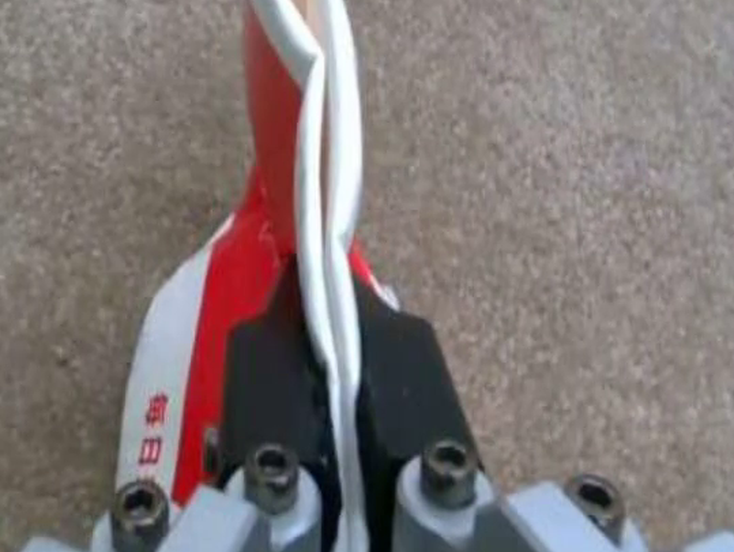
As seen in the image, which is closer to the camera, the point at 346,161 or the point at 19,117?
the point at 346,161

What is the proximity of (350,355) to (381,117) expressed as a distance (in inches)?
6.00

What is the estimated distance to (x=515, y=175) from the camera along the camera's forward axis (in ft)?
0.854

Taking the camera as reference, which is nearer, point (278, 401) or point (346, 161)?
point (278, 401)

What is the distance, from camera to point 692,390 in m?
0.236

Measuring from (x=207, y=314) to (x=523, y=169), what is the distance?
0.149 m

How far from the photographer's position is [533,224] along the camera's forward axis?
25.2cm

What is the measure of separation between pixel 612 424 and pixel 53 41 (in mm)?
216

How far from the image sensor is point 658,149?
0.946 feet

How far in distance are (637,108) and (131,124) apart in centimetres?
20.7

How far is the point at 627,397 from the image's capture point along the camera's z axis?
0.227 metres

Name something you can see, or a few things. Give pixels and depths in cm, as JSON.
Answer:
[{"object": "red cup", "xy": [271, 228], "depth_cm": 15.7}]

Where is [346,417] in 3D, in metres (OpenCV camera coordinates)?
(-0.004, 0.018, 0.109)

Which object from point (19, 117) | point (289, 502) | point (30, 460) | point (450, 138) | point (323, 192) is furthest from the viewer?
point (450, 138)

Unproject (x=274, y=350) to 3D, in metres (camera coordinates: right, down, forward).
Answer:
(-0.016, 0.010, 0.112)

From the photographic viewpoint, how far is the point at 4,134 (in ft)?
0.677

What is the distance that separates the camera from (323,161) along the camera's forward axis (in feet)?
0.419

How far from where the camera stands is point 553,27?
30.9cm
